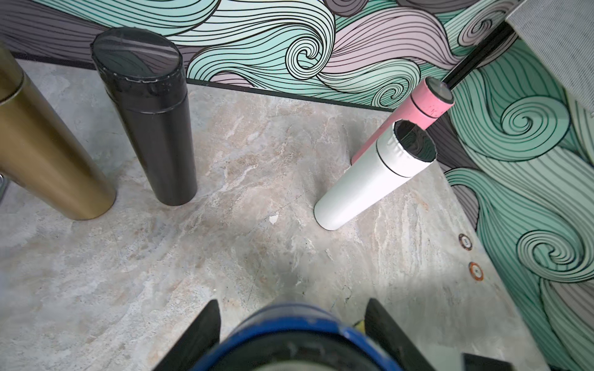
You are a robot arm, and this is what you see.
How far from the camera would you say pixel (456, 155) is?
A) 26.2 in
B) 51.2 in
A

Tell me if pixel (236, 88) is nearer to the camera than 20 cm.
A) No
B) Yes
A

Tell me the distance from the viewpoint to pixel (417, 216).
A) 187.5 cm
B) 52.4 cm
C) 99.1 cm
B

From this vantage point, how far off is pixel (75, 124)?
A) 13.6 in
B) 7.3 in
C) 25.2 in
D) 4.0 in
A

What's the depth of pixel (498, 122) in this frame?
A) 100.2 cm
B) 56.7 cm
B

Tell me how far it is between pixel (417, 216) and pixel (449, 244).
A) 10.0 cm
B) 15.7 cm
A

